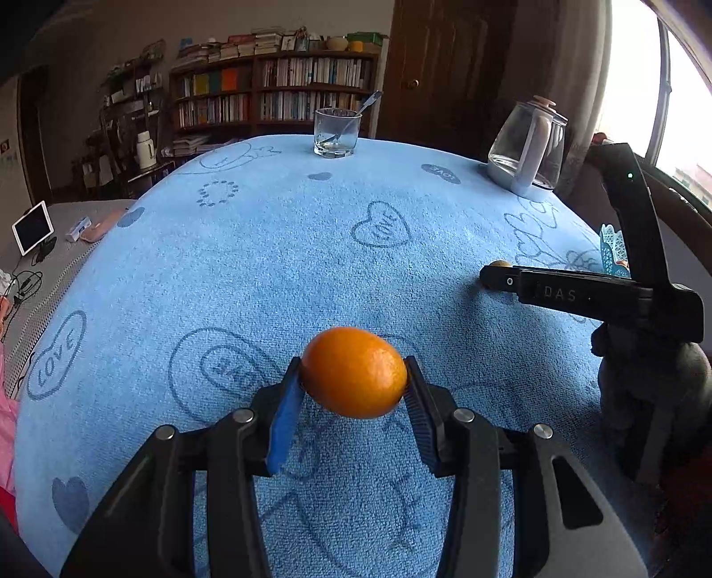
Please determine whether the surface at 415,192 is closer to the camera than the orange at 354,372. No
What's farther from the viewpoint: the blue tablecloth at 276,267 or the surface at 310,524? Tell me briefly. The blue tablecloth at 276,267 lies farther out.
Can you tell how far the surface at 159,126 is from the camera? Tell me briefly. Approximately 145.7 cm.
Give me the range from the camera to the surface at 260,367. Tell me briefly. It's about 13.9 cm away.
